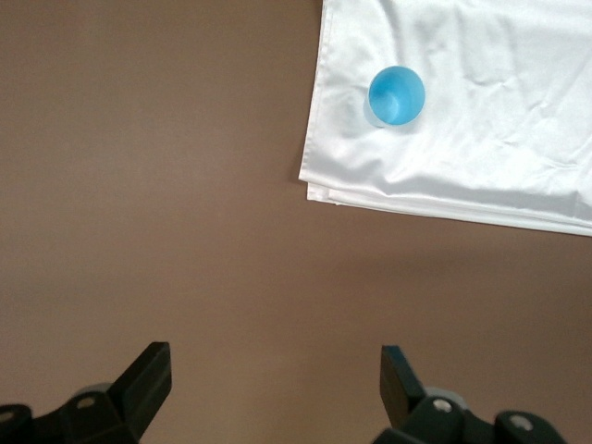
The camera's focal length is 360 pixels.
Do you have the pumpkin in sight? no
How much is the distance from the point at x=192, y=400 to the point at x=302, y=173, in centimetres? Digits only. 42.3
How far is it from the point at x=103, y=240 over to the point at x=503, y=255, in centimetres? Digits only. 64.4
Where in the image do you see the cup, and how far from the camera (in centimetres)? x=397, y=96, 51.3 centimetres
